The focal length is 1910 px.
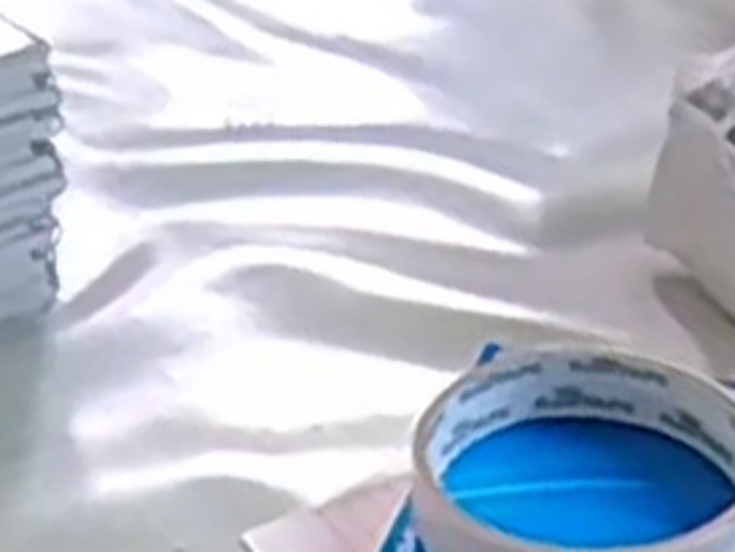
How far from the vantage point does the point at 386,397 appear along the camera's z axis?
67.3 cm

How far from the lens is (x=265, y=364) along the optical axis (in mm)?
704

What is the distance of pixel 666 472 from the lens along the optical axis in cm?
45.8

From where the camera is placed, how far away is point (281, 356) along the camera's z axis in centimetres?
70.6

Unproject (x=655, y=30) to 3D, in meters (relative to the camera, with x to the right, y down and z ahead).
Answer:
(0.148, -0.126, 0.982)

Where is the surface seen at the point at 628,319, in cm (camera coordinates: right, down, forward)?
(10.0, 1.7, 73.7)

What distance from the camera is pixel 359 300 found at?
2.471ft

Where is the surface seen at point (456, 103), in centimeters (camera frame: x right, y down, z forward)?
(4.2, -8.1, 90.1)

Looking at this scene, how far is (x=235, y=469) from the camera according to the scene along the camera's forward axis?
0.654 meters

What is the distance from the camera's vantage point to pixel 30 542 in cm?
61.2

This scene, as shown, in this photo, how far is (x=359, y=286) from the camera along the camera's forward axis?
765 millimetres

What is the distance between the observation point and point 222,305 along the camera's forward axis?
0.733 metres
